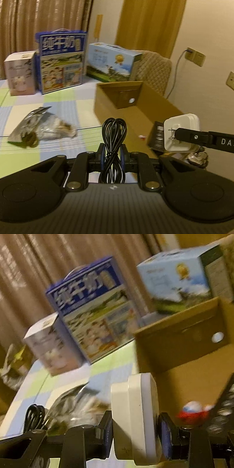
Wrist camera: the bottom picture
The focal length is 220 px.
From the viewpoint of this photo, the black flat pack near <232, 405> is 0.272 meters away.
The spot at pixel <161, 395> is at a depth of 0.474 meters.
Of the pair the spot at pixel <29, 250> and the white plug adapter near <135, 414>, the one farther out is the spot at pixel <29, 250>.
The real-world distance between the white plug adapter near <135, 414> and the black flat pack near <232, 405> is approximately 0.211 meters.
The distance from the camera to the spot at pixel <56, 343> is 0.718 meters.
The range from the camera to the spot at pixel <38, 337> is 0.715 meters.
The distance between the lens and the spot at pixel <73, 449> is 0.076 meters.
